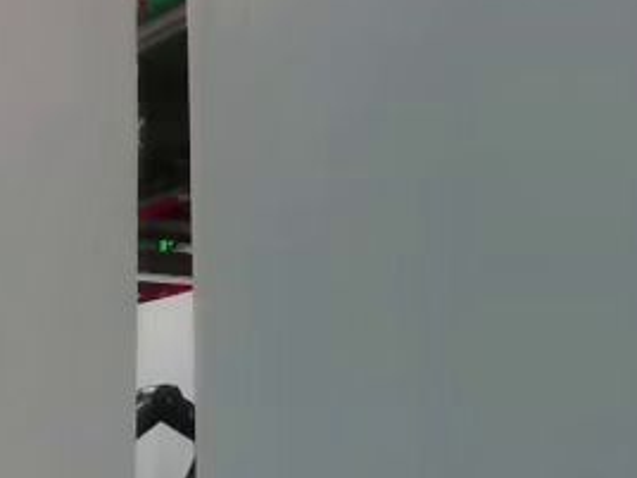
Depth check: is the point at x=431, y=393 in front of the point at x=207, y=36 from the camera's point of view? Yes or no?

yes

Depth comparison between the point at x=626, y=407 and the point at x=20, y=27: which is farther? Tell me briefly.

Looks like the point at x=20, y=27.

distance camera the point at x=559, y=86
Tell me briefly.

That's 594 mm.

distance camera the point at x=39, y=134
Tell me briefly.

It's 816 mm away.

